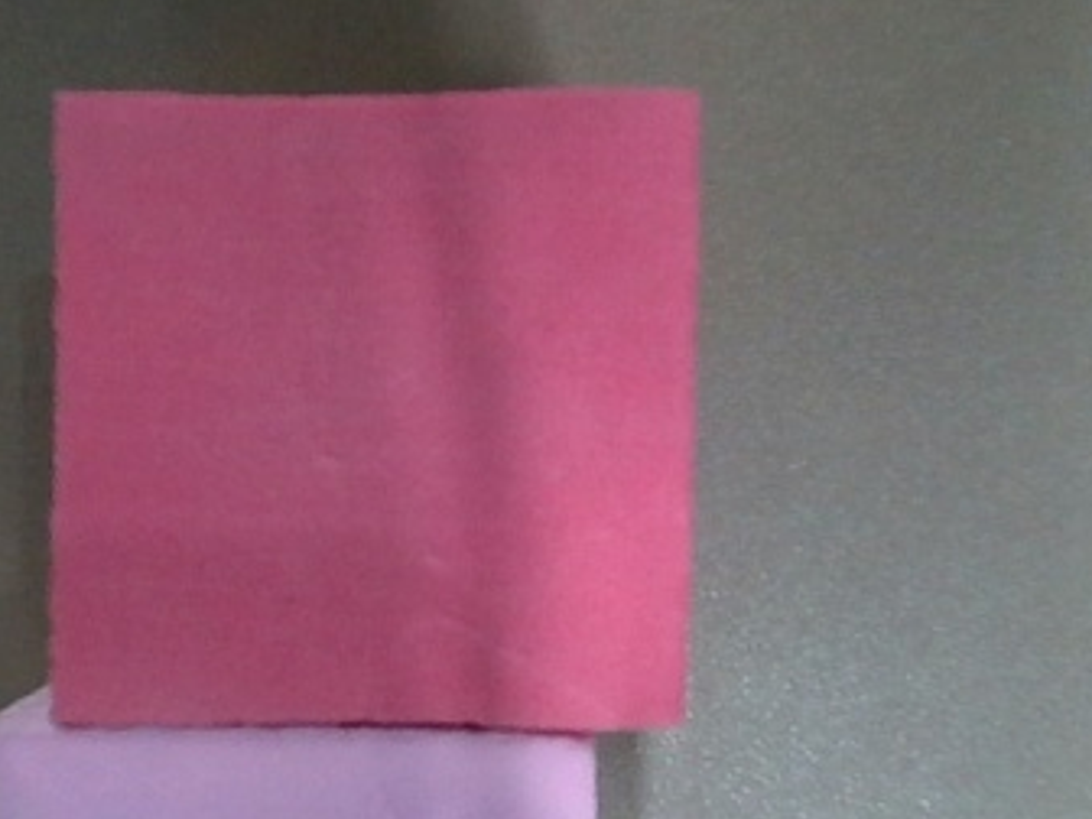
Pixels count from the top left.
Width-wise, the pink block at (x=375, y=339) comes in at 5.8 centimeters.
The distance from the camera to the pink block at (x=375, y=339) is 11.5 centimeters.
